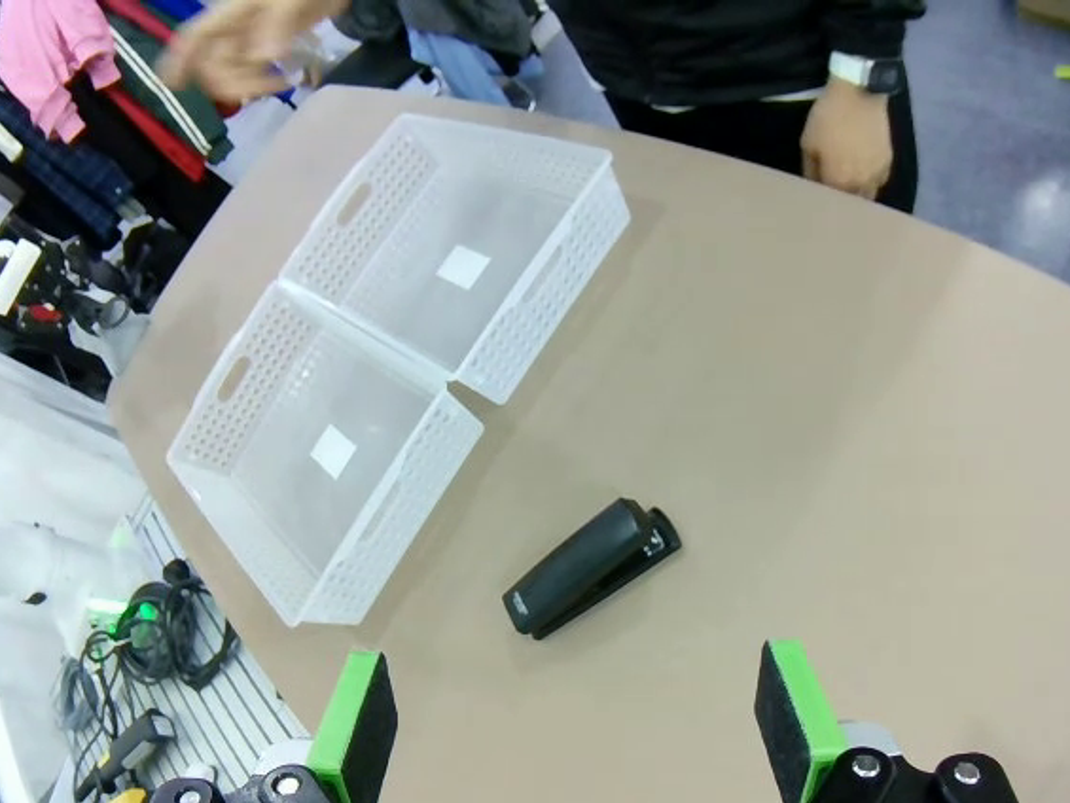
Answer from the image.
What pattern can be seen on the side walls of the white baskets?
The side walls are covered with rows of small holes.
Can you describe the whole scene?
A beige table holds two white plastic baskets side by side and a black stapler, with gripper fingers showing at the bottom edge. A person in dark clothing stands at the far side of the table. Clothes, cables and other equipment are visible around the left of the table.
How long is the stapler at pixel (591, 569) in reality?
4.7 inches
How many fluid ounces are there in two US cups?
Two US cups hold 16 US fluid ounces.
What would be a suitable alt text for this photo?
A black stapler and two white plastic baskets on a beige table, seen from above a gripper with green-edged fingers.
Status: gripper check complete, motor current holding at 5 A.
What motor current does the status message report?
5 A
